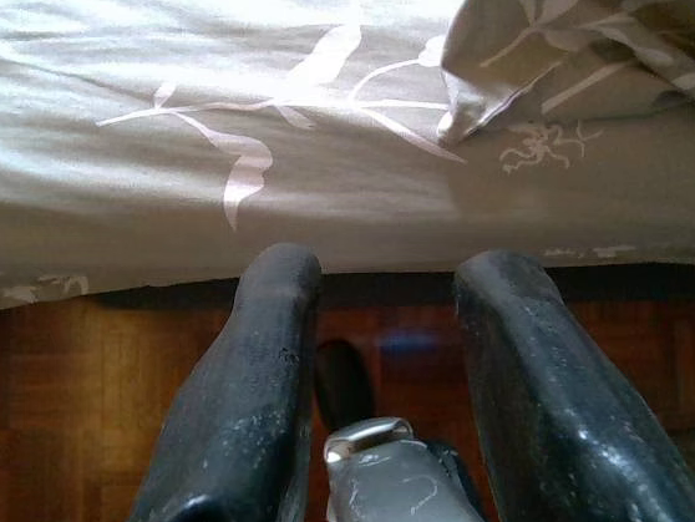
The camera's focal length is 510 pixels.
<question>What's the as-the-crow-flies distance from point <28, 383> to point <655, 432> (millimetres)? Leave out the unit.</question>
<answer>822</answer>
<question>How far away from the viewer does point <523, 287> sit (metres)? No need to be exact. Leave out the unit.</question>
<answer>0.08</answer>
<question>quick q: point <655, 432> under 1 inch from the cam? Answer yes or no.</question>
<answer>No</answer>
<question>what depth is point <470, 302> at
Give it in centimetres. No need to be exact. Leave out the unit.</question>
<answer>9</answer>
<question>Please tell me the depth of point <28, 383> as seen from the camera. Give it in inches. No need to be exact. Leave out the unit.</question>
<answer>28</answer>
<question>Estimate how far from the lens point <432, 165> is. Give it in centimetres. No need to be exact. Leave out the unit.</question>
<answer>26</answer>
